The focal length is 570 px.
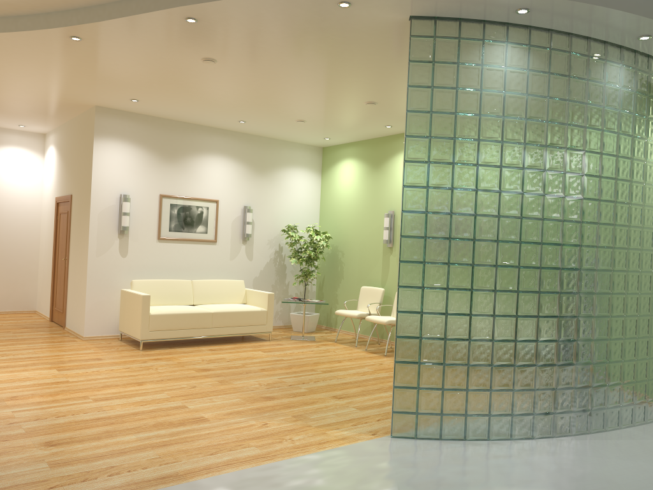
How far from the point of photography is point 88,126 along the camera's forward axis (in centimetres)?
829

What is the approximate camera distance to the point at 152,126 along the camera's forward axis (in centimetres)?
859

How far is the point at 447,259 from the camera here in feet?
14.7

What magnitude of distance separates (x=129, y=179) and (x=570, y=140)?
6179 mm

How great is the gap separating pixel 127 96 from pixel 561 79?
17.7ft

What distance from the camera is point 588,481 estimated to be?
3.80m

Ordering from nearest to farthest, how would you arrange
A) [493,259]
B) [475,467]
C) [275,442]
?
1. [475,467]
2. [275,442]
3. [493,259]

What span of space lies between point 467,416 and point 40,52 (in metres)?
5.44

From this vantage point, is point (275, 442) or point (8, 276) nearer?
point (275, 442)

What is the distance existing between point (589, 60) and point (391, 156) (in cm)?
453

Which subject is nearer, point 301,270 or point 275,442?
point 275,442

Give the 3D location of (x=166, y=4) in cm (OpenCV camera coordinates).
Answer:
(-130, -195, 458)

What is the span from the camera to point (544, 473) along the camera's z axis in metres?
3.90

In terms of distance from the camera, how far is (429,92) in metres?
4.49

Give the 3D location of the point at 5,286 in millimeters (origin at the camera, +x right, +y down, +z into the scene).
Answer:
(-5820, 757, 10251)

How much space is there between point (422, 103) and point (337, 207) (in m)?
5.71

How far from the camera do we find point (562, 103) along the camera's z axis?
4675 mm

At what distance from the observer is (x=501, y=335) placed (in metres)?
4.55

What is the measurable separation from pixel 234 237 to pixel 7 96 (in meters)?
3.84

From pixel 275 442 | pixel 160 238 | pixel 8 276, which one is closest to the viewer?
pixel 275 442

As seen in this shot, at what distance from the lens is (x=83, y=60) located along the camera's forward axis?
6022 mm

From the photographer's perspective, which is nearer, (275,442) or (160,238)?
(275,442)

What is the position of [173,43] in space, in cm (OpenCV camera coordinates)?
(-145, -191, 538)
